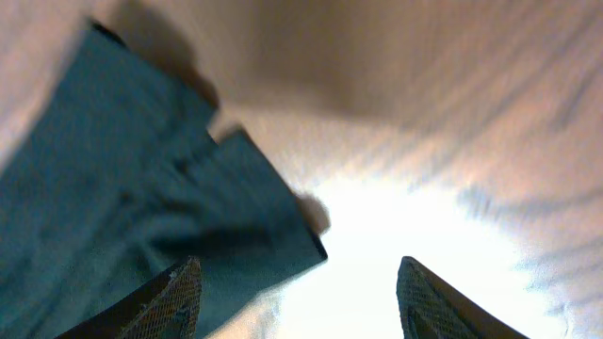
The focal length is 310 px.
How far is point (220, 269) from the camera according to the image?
186mm

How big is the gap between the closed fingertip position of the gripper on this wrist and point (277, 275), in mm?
93

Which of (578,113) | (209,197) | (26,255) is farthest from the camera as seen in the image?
(26,255)

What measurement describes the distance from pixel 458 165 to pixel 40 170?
258mm

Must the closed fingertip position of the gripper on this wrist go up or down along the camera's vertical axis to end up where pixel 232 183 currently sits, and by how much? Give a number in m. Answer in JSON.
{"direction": "up", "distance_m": 0.026}

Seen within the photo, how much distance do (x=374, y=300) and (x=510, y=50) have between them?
5.76 inches

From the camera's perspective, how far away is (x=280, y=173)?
0.172 m

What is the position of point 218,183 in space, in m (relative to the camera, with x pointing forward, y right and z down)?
(0.179, -0.047, 0.009)

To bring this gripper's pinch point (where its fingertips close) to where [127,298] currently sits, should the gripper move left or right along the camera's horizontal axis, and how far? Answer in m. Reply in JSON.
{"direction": "left", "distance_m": 0.037}

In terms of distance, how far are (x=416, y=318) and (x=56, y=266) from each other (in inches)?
9.81

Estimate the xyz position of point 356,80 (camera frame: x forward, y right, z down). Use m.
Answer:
(0.153, 0.029, -0.044)

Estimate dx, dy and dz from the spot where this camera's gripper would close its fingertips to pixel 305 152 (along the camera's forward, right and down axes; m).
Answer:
(0.071, 0.004, -0.044)

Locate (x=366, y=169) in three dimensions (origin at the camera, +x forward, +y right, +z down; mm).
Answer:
(162, 36, 0)

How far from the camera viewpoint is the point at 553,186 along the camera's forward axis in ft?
0.479

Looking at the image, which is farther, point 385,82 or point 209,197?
point 209,197

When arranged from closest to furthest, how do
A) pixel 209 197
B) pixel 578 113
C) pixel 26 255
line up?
pixel 578 113
pixel 209 197
pixel 26 255

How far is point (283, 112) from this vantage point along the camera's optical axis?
0.164 meters

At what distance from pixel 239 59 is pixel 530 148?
0.151 m

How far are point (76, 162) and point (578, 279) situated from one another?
0.964 ft

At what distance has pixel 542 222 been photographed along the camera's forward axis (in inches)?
5.92

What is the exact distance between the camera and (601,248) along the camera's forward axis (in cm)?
14.8

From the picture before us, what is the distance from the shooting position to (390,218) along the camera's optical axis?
0.165 m

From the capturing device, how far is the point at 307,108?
161mm

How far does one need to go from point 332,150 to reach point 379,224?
0.158 feet

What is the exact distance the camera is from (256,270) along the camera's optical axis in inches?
7.22

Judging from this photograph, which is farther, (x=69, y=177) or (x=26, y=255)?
(x=26, y=255)
